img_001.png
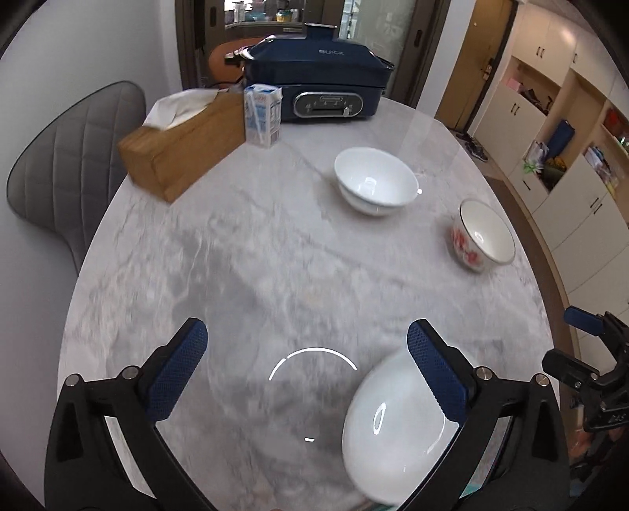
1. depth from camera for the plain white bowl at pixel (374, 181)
33.8 cm
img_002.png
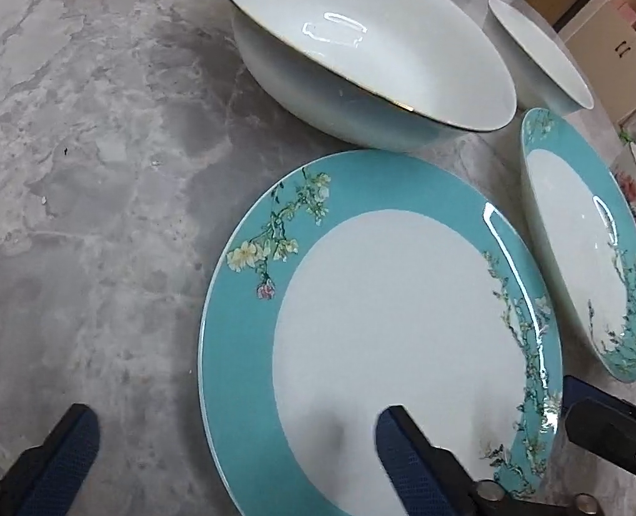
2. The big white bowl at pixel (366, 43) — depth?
22.7 cm
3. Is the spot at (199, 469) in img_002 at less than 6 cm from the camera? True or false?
false
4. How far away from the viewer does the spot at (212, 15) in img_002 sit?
19.9 cm
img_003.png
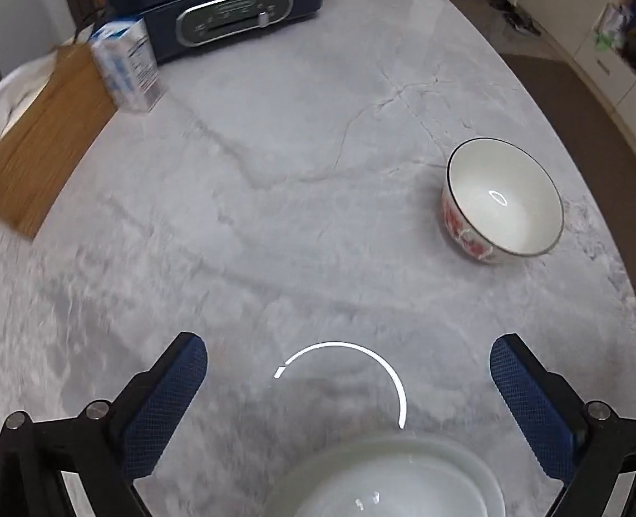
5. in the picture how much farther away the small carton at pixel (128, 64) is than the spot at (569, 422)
22.1 cm
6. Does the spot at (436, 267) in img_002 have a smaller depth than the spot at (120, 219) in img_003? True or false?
true
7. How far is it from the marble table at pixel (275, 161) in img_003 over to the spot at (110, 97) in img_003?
22.1 cm
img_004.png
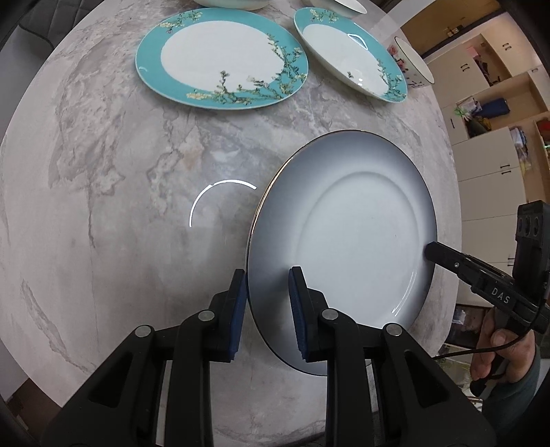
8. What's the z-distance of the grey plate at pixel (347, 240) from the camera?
14.9 cm
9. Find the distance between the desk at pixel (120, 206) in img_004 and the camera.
13.9 cm
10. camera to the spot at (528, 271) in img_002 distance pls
19.5 cm
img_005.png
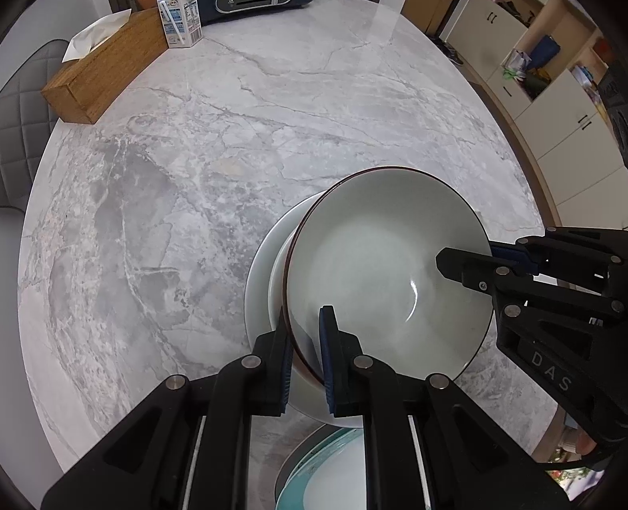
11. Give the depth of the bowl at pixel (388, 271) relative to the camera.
15.3 cm
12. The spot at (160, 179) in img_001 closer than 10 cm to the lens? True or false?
false
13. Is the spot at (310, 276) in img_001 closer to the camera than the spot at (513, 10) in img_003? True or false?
true
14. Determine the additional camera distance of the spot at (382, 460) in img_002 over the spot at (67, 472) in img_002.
3.5 cm
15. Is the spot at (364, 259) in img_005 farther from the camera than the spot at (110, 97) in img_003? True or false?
false
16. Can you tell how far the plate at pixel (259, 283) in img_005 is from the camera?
14.3 cm
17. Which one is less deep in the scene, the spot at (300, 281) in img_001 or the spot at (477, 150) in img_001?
the spot at (300, 281) in img_001
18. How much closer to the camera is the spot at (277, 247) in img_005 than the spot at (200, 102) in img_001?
15.8 cm
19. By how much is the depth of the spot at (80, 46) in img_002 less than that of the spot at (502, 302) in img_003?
11.5 cm
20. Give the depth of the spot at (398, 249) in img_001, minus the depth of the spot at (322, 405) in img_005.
17.6 cm
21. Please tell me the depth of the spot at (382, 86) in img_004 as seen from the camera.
25.2 cm
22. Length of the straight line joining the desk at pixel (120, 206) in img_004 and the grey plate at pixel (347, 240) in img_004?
17.7 cm
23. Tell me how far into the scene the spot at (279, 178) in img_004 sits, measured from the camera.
12.6 cm
